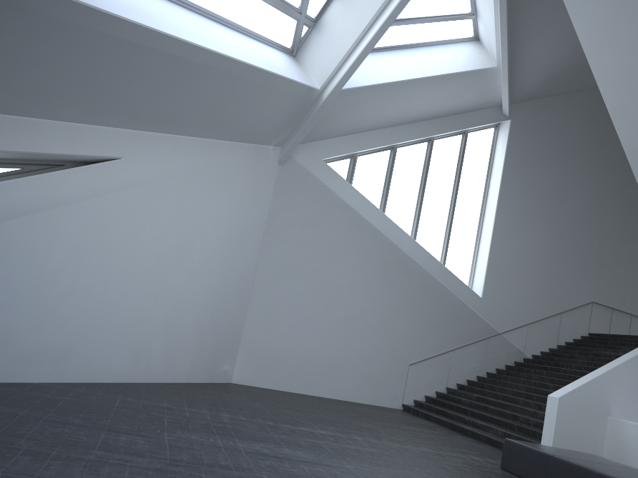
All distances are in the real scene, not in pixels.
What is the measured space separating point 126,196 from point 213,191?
9.49 feet

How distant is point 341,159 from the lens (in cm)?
1782

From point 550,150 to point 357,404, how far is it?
36.4ft

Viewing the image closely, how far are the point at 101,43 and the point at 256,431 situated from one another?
558 centimetres

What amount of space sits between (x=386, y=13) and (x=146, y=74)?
551 centimetres

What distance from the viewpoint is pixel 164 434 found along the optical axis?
716cm

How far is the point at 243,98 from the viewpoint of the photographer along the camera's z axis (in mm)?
12397

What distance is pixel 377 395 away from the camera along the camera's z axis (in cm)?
1742

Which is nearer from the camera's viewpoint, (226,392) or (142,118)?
(142,118)

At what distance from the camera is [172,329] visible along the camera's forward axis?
12.4 m

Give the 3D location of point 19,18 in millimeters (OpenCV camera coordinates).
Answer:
(-3333, -2453, 7128)

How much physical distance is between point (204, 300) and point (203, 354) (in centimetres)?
125

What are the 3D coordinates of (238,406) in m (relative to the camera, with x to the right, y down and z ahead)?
(-1.40, 2.92, 11.01)

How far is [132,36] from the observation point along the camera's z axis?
8.64 m

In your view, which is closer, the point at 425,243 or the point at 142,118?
the point at 142,118

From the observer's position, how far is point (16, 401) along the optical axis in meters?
7.38

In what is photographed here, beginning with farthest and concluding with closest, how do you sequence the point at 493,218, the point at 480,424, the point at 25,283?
the point at 493,218 → the point at 480,424 → the point at 25,283

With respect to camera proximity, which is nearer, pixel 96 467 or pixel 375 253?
pixel 96 467

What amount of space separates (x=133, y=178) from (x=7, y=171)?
6.87 ft

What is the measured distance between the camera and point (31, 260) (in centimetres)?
870

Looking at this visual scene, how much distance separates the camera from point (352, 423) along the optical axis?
1201 centimetres

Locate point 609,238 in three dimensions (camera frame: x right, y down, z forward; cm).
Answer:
(1046, -3, 2271)

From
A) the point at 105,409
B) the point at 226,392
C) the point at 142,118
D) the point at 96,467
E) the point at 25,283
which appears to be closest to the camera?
the point at 96,467
